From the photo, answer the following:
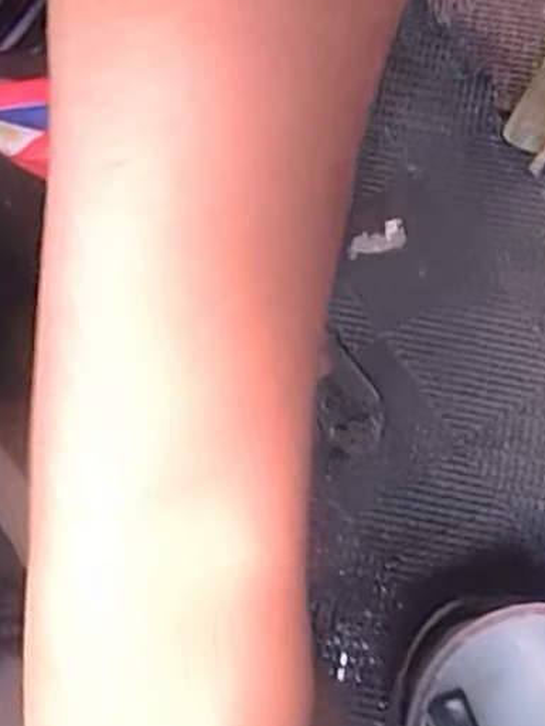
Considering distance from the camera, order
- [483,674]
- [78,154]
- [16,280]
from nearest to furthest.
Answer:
[78,154] < [16,280] < [483,674]

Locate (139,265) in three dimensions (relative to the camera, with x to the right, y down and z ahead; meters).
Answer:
(-0.031, -0.023, 0.196)

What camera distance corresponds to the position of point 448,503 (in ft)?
3.939

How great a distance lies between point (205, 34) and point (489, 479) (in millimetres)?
1112

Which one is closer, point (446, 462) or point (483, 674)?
point (483, 674)

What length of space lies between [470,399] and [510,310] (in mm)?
161

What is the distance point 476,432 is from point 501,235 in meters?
0.318

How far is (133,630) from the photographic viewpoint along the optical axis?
0.769 ft

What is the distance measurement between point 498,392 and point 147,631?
1079 mm

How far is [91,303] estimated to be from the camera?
202mm

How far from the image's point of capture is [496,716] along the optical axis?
3.293ft

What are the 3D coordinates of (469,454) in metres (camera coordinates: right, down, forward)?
(0.294, 0.138, 1.218)

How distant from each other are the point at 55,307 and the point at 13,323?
658 millimetres

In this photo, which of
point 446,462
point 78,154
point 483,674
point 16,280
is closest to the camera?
point 78,154

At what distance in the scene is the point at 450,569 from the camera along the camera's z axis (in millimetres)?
1169

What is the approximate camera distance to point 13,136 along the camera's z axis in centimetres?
61.0

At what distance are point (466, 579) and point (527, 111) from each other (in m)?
0.731

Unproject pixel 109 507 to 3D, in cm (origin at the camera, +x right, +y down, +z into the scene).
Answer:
(-4.4, 3.9, 22.7)

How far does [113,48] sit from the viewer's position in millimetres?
179

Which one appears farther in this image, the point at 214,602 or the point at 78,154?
the point at 214,602

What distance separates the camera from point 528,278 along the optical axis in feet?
4.207

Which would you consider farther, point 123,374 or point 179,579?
point 179,579

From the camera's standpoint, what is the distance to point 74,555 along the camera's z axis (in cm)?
24.4
